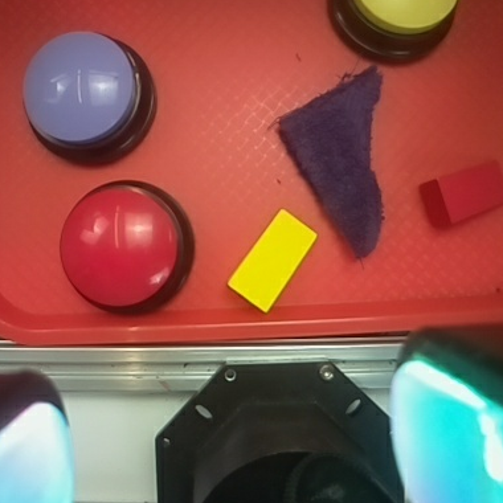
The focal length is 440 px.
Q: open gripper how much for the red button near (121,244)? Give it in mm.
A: 74 mm, roughly.
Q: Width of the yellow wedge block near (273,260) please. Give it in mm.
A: Around 31 mm across.
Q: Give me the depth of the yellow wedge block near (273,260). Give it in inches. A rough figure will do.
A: Depth: 11 in.
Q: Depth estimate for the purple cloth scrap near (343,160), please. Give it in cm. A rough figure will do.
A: Approximately 29 cm.
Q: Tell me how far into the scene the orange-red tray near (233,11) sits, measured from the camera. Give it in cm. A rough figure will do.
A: About 30 cm.
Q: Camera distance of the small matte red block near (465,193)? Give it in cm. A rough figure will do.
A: 28 cm.
